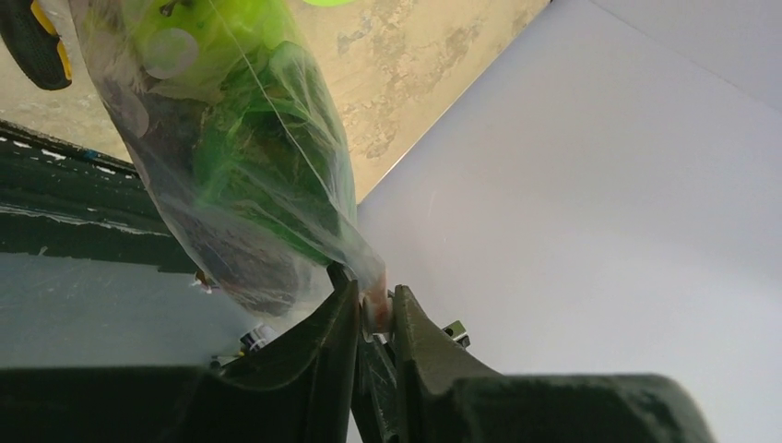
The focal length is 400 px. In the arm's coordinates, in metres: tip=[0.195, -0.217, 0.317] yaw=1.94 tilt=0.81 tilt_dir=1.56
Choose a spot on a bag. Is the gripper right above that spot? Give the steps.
Bag: pixel (205, 73)
Where the gripper would land: (328, 239)
Error right in the picture ~ 0.007 m (as if seen from straight overhead; perspective puts the point's pixel left of the landing spot)
Error up in the picture ~ 0.021 m
Picture right, in the arm's axes = (cos(yaw), sin(yaw)) = (cos(1.94), sin(1.94)) = (-0.361, 0.933)
Picture up, in the arm's axes = (-sin(yaw), cos(yaw)) = (-0.933, -0.361)
Move = error right * picture right + error up * picture up = 0.007 * (-0.361, 0.933) + 0.021 * (-0.933, -0.361) = (-0.022, -0.001) m
Goal = tip + move = (0.195, -0.217) + (-0.022, -0.001) = (0.173, -0.218) m
Length of the move = sqrt((-0.022)**2 + (-0.001)**2) = 0.022 m
Lined up (within 0.02 m)? 0.022 >= 0.02, so no
